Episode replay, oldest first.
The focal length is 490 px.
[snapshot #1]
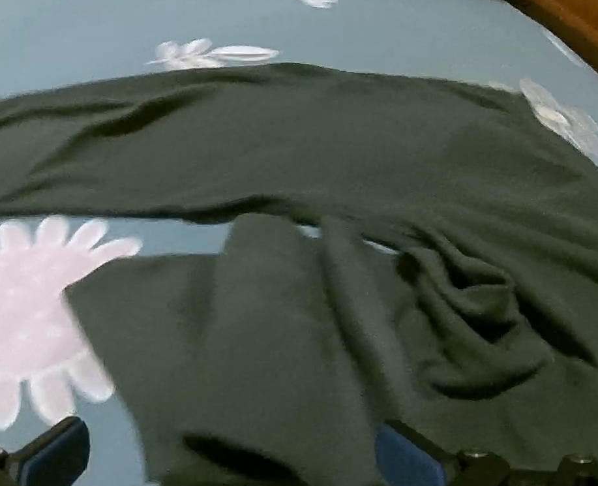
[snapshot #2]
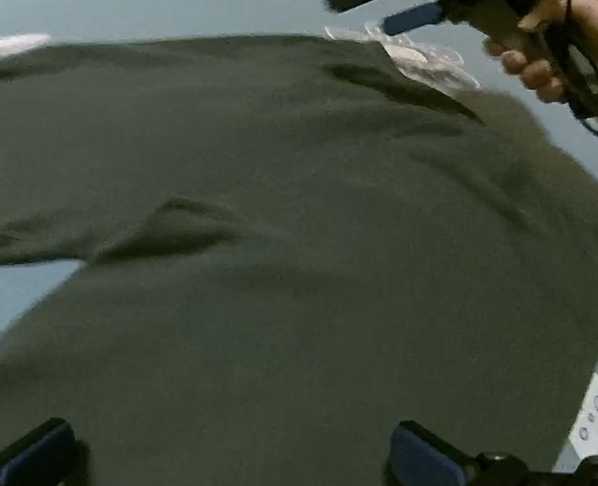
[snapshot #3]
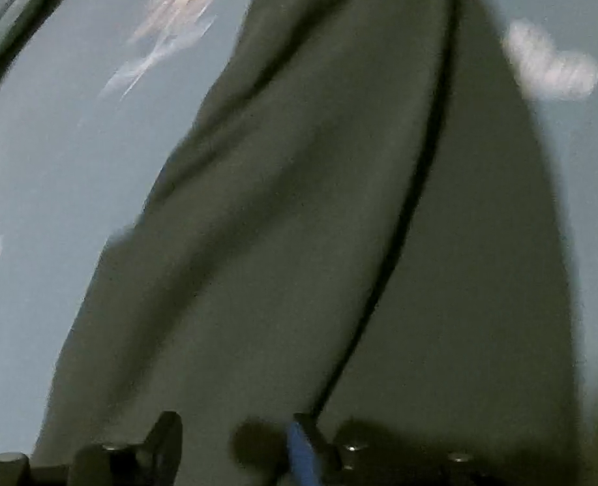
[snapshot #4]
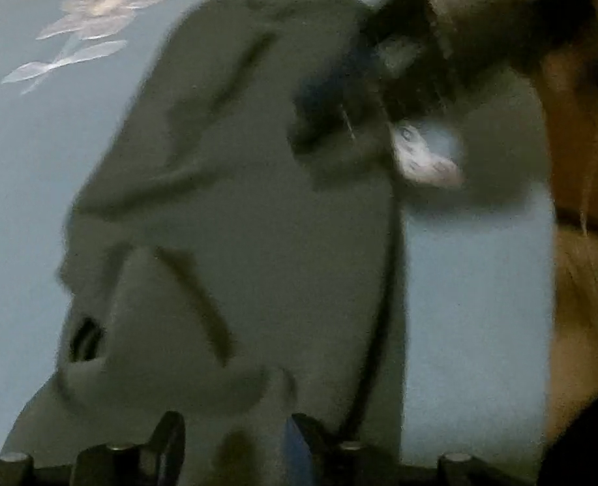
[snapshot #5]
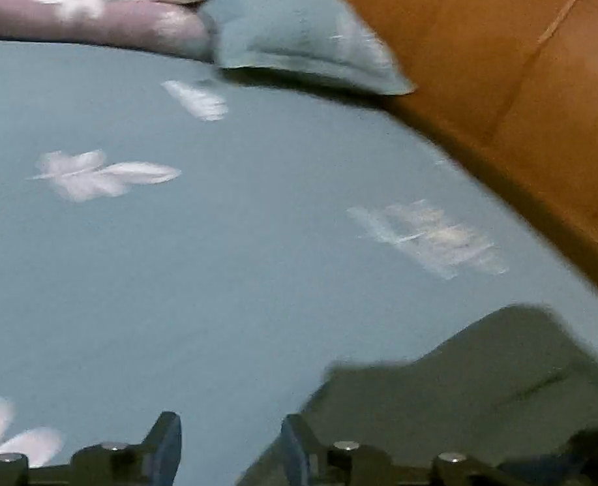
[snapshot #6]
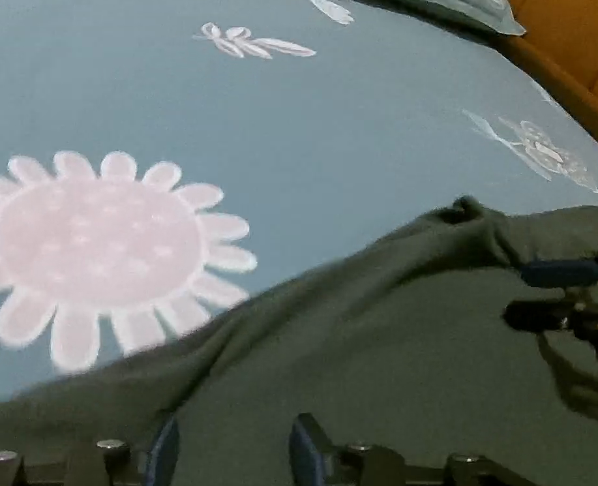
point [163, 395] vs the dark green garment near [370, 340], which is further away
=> the dark green garment near [370, 340]
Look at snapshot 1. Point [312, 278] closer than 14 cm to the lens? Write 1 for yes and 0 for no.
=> 0
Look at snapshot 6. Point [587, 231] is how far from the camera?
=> 38.1 cm
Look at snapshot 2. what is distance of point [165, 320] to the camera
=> 17.6 cm
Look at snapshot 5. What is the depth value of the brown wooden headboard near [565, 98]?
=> 75.7 cm
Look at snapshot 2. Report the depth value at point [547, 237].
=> 28.6 cm
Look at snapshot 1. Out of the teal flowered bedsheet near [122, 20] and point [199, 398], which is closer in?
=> point [199, 398]
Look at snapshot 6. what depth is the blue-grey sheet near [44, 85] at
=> 27.6 cm
